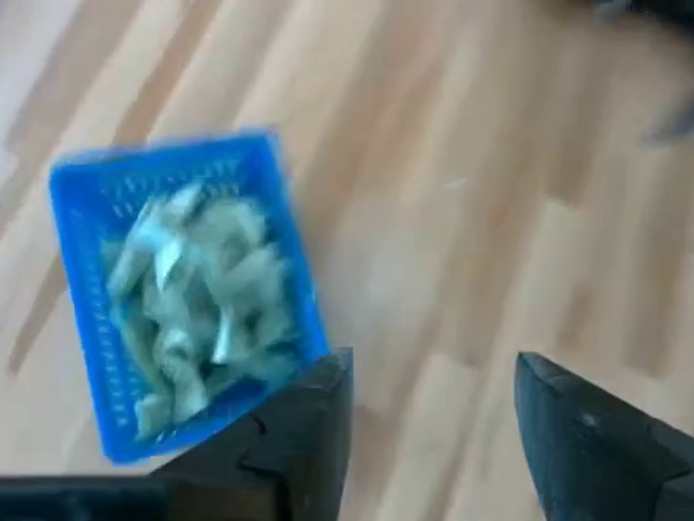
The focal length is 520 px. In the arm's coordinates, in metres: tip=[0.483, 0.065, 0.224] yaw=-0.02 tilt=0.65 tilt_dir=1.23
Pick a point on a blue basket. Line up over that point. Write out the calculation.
Blue basket: at (103, 182)
Going straight down, the gripper lands at: (332, 409)
Error right in the image ≈ -0.121 m
Error up in the image ≈ 0.106 m
Image right, in the arm's axes = (cos(yaw), sin(yaw)) = (cos(-0.02), sin(-0.02)) = (1.000, -0.020)
Image up, in the arm's axes = (-sin(yaw), cos(yaw)) = (0.020, 1.000)
Move = error right * image right + error up * image up = -0.121 * (1.000, -0.020) + 0.106 * (0.020, 1.000) = (-0.119, 0.108) m
Target = tip + move = (0.483, 0.065) + (-0.119, 0.108) = (0.364, 0.173) m
Length of the move = sqrt((-0.119)^2 + 0.108^2) = 0.161 m
Lined up to begin with (within 0.02 m)? 0.161 >= 0.02, so no
